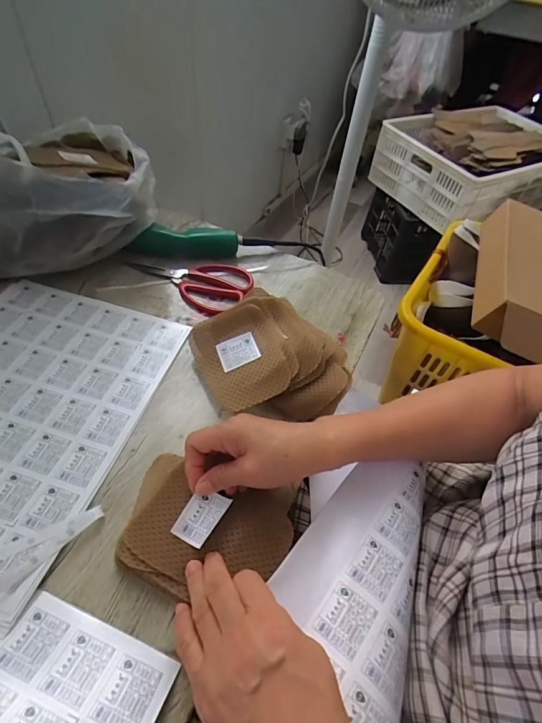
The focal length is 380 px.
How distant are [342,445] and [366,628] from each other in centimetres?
13.0

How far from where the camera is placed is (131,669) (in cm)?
27.2

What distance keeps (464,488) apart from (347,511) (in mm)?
151

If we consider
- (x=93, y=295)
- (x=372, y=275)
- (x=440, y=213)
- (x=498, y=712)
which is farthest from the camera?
(x=372, y=275)

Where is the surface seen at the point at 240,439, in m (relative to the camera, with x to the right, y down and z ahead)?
(-0.025, 0.064, 0.312)

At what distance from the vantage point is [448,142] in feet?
4.305

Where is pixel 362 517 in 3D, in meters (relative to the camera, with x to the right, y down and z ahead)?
(0.081, 0.137, 0.330)

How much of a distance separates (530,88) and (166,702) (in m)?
2.709

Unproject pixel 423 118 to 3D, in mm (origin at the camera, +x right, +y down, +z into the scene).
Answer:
(569, -906, 1404)

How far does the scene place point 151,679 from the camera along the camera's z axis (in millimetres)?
269

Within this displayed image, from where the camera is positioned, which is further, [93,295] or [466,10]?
[466,10]

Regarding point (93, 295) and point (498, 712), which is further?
point (93, 295)

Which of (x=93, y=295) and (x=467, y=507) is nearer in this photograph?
(x=467, y=507)

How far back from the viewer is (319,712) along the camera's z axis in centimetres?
20.6

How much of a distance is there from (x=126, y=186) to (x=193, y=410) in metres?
0.298

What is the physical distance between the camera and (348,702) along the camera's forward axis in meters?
0.240

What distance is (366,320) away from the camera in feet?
1.781

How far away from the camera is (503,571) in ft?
0.719

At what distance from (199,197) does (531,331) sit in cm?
129.9

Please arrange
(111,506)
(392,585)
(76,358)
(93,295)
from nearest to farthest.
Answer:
(392,585) < (111,506) < (76,358) < (93,295)

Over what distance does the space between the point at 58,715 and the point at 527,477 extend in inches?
13.50

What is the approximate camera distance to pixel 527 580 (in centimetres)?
20.1

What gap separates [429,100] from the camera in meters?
1.740
